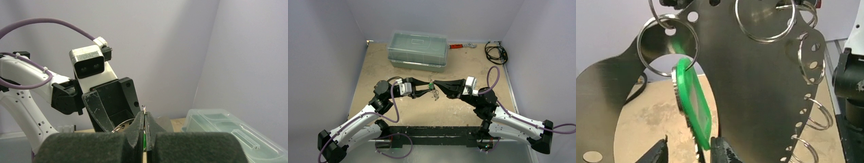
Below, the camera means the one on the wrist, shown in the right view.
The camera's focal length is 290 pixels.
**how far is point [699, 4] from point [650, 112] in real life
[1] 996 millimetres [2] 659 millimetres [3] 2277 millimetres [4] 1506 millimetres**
2

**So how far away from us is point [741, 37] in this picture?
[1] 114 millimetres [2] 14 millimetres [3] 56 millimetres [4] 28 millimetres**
1

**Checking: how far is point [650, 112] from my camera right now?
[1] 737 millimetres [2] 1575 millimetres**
1

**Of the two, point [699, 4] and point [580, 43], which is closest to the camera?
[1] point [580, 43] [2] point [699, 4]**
2

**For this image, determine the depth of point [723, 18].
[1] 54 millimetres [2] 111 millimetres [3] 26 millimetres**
2

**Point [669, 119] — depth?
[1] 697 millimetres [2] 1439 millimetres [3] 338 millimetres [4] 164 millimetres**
1

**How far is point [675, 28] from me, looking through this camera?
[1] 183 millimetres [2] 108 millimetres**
2

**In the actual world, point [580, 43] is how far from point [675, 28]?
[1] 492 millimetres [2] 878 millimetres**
2

